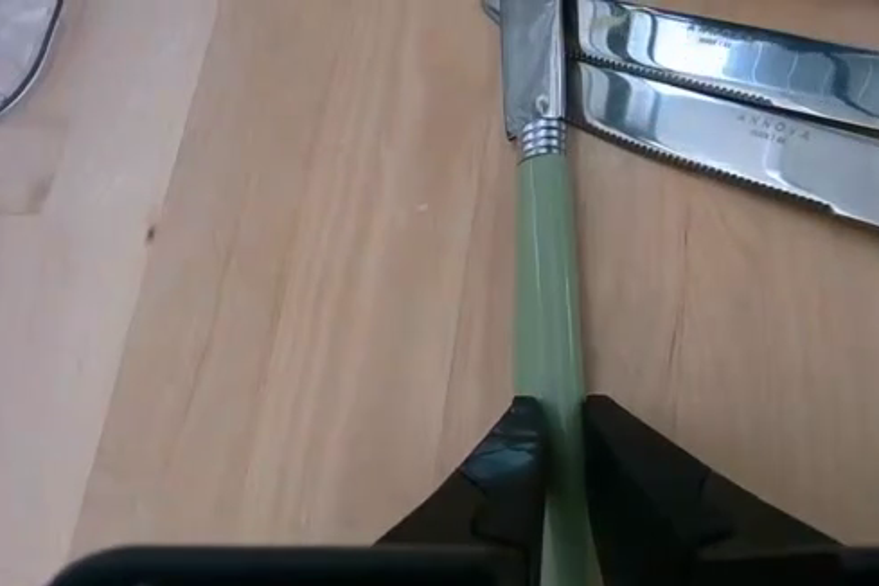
**Which edge of the photo, left or right, is the yellow-handled knives at (x=795, y=155) nearer to?
[A] left [B] right**
[B] right

**In a pixel editor, which arrow, left or right, would you hold to drag a marker placed on the green-handled utensil at (x=545, y=304) over to the yellow-handled knives at (x=795, y=155)?
[A] right [B] left**
[A] right

**Pushing a blind up over this picture from the bottom, which disappears first: the green-handled utensil at (x=545, y=304) or the yellow-handled knives at (x=795, y=155)?
[A] the yellow-handled knives [B] the green-handled utensil**
[B] the green-handled utensil

